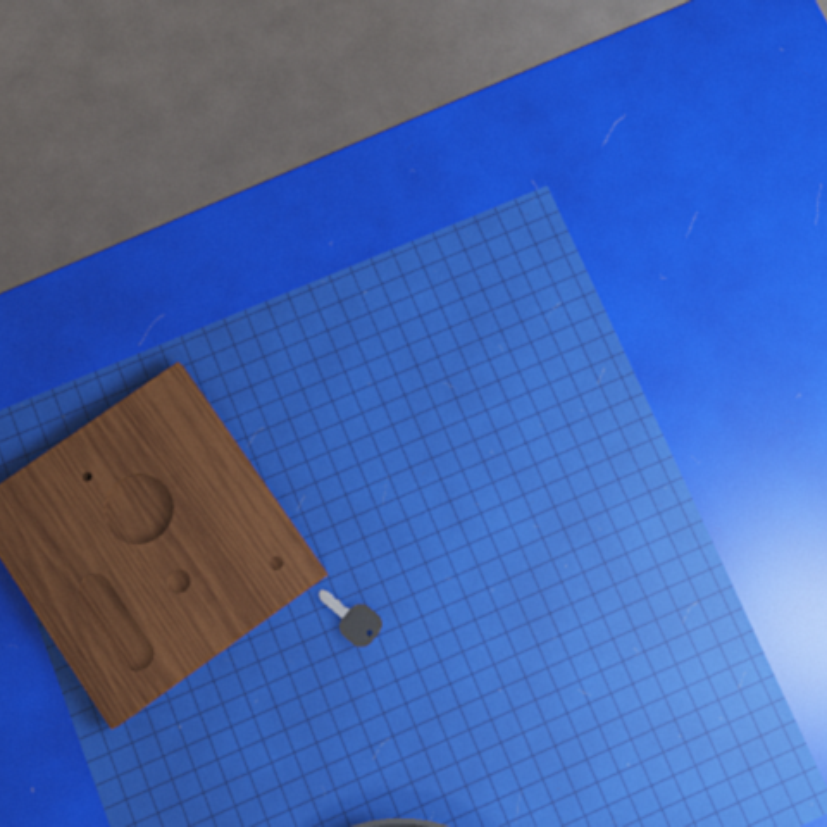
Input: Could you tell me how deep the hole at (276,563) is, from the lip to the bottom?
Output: 0.3 cm.
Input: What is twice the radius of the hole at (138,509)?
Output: 4.4 cm.
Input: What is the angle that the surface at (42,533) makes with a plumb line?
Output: 90°.
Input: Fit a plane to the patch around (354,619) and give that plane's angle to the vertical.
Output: 89°.
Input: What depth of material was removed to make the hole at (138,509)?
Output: 0.5 cm.
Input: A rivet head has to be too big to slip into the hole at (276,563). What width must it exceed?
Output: 0.8 cm.
